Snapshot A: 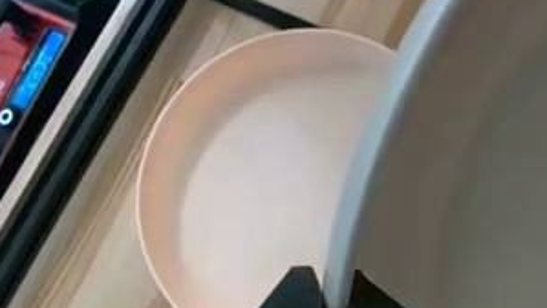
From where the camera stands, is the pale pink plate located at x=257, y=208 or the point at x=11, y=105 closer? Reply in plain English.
Of the point at x=11, y=105 and the pale pink plate located at x=257, y=208, the one nearer the lens is the pale pink plate located at x=257, y=208.
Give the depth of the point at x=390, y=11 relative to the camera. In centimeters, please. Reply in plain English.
The range from the camera to the point at x=390, y=11 is 36.1 centimeters.
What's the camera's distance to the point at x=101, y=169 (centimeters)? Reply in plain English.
The range from the camera to the point at x=101, y=169 is 38.0 centimeters.
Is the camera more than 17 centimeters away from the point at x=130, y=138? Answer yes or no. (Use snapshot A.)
Yes
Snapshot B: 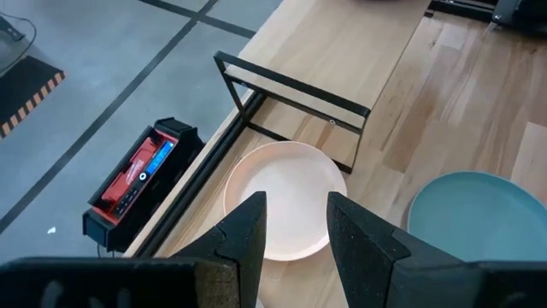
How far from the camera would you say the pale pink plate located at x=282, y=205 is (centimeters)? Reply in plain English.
Looking through the camera, the pale pink plate located at x=282, y=205 is about 43.2 centimeters away.
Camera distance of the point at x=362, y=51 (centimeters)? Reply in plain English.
The point at x=362, y=51 sits 35.8 centimeters from the camera.
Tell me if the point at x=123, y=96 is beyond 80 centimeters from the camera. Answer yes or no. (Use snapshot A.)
No
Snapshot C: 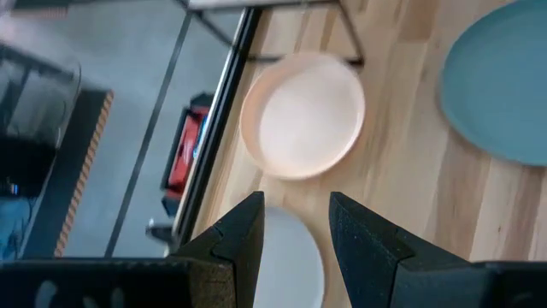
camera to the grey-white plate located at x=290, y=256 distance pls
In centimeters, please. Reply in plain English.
The camera is separated from the grey-white plate located at x=290, y=256 by 36.7 centimeters.
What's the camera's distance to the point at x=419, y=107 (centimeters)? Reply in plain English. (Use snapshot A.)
The point at x=419, y=107 has a depth from the camera of 11.1 centimeters.
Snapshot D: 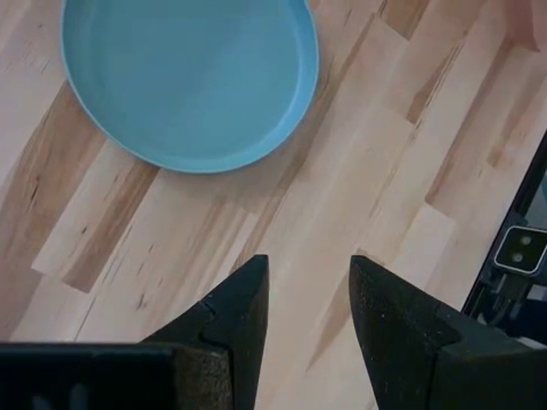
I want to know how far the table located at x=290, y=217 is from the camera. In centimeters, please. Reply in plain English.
The photo places the table located at x=290, y=217 at a depth of 31.7 centimeters.
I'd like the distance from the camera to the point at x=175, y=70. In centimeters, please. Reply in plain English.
The distance between the lens and the point at x=175, y=70 is 28.7 centimeters.
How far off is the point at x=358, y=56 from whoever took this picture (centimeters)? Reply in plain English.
From the lens, the point at x=358, y=56 is about 32.7 centimeters away.
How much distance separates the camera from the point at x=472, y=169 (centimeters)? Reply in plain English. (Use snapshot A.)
The point at x=472, y=169 appears at a camera distance of 12.6 centimeters.
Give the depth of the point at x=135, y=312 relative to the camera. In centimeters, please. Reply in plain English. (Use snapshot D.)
Seen from the camera, the point at x=135, y=312 lies at a depth of 28.9 centimeters.
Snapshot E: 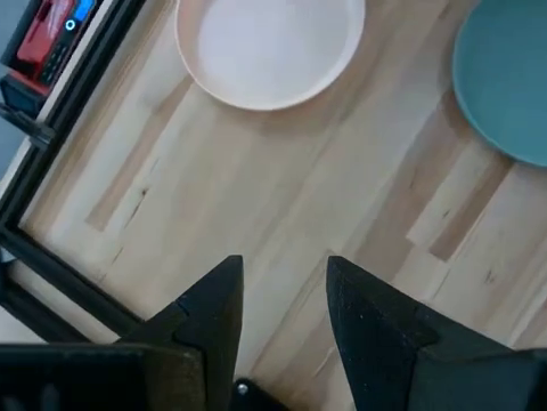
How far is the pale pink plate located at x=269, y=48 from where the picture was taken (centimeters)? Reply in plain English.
The distance between the lens and the pale pink plate located at x=269, y=48 is 37.9 centimeters.
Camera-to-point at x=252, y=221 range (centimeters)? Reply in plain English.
From the lens, the point at x=252, y=221 is about 37.7 centimeters away.
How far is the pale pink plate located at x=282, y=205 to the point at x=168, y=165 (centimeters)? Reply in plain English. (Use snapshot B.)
The pale pink plate located at x=282, y=205 and the point at x=168, y=165 are 76.3 centimeters apart.
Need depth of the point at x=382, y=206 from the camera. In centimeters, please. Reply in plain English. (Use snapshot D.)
The point at x=382, y=206 appears at a camera distance of 33.8 centimeters.
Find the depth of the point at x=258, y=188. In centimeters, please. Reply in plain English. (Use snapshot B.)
From the lens, the point at x=258, y=188 is about 45.0 centimeters away.
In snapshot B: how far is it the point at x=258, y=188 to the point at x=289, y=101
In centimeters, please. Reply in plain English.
The segment joining the point at x=258, y=188 and the point at x=289, y=101 has a length of 16.8 centimeters.
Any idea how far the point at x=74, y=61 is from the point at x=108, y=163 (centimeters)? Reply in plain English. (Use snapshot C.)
The Euclidean distance from the point at x=74, y=61 to the point at x=108, y=163 measures 124.3 centimeters.
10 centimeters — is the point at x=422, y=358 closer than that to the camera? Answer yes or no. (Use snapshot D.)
Yes
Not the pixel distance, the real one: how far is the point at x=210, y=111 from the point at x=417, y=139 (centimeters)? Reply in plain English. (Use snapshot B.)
A straight line from the point at x=210, y=111 to the point at x=417, y=139 would be 132.5 centimeters long.
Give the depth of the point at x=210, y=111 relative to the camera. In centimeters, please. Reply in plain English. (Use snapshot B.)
The depth of the point at x=210, y=111 is 160.4 centimeters.
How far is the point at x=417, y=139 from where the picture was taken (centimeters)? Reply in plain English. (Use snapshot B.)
The depth of the point at x=417, y=139 is 45.2 centimeters.
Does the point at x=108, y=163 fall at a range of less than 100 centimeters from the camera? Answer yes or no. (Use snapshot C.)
No
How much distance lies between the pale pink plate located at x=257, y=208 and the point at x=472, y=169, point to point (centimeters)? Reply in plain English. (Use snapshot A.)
The pale pink plate located at x=257, y=208 and the point at x=472, y=169 are 22.9 centimeters apart.
